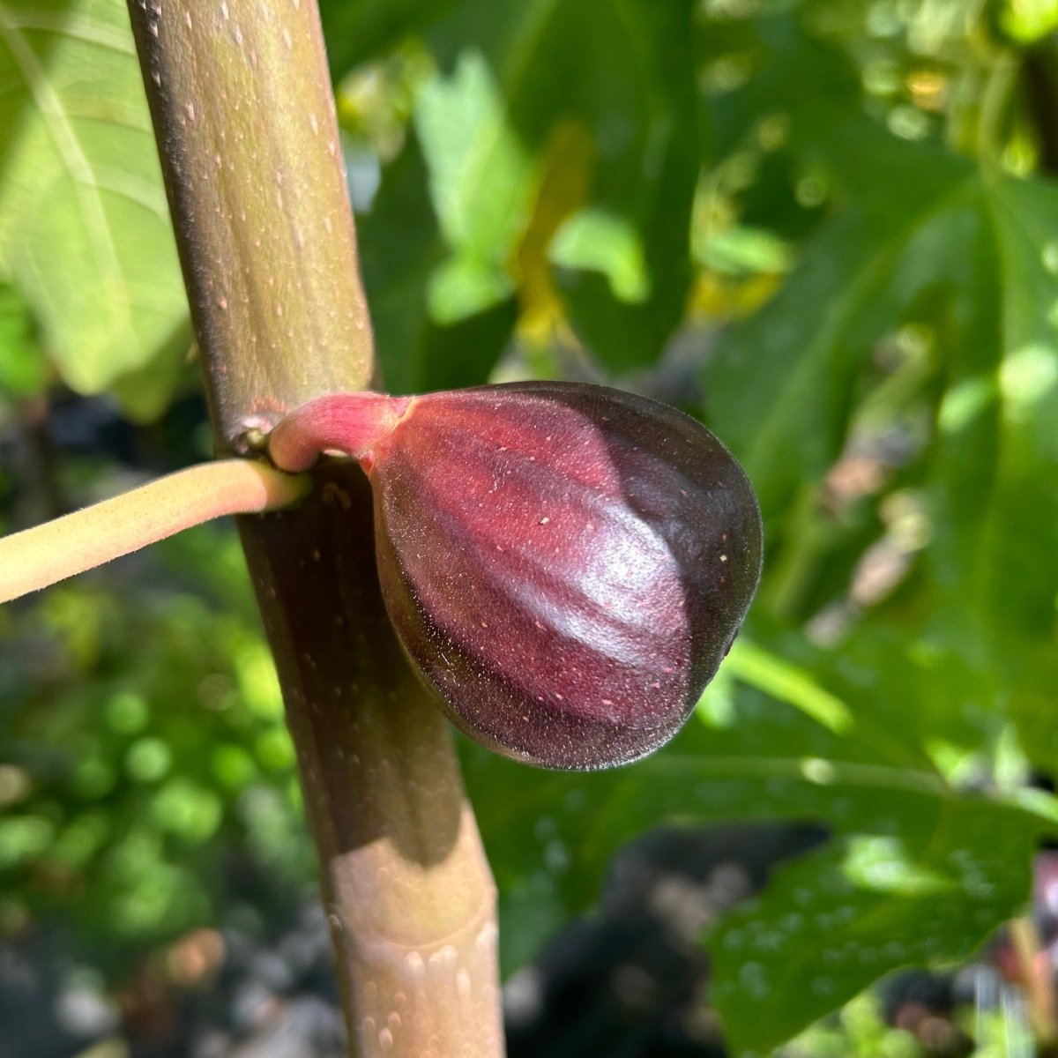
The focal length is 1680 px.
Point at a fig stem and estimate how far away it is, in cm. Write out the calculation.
Position in the image: (334, 428)
Endpoints: (268, 449), (413, 398)
Size in pixels = √((413 − 268)² + (449 − 398)²) = 154 px
True size ≈ 1.3 cm
Distance = focal length × true size ÷ size in pixels = 1680 × 1.3 ÷ 154 = 14.2 cm
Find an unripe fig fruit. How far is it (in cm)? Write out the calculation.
Position in the image: (549, 555)
Endpoints: (316, 398), (714, 670)
Size in pixels = √((714 − 316)² + (670 − 398)²) = 482 px
True size ≈ 4.2 cm
Distance = focal length × true size ÷ size in pixels = 1680 × 4.2 ÷ 482 = 14.6 cm
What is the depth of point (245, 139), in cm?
14.4
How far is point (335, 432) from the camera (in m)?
0.143
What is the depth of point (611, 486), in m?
0.145
